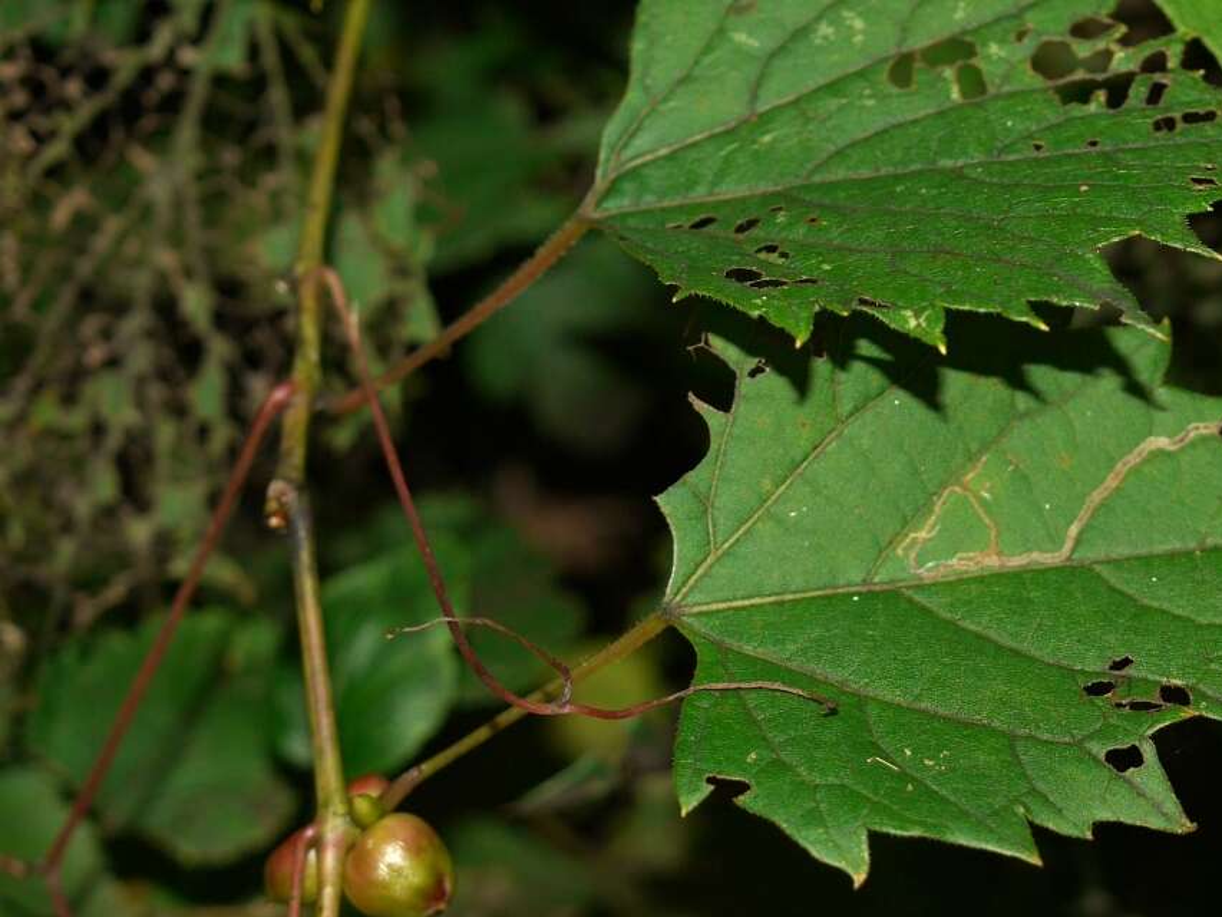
Given the round green fruit at (x=399, y=870) and the reddish tendril at (x=119, y=732), the farther one from the lens is the reddish tendril.
